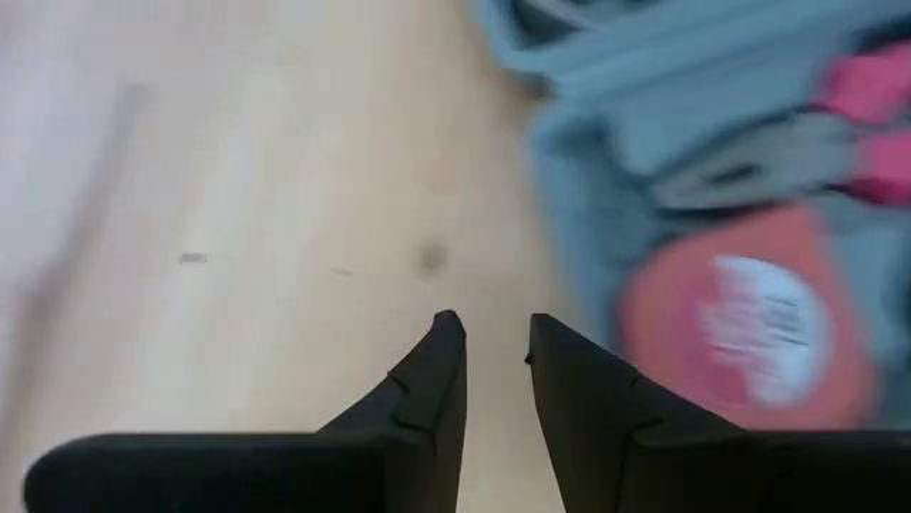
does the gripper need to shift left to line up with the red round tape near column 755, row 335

No

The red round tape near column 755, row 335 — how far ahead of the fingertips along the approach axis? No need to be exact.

The red round tape near column 755, row 335 lies ahead of the gripper tips, along the gripper axis, by 1 cm.

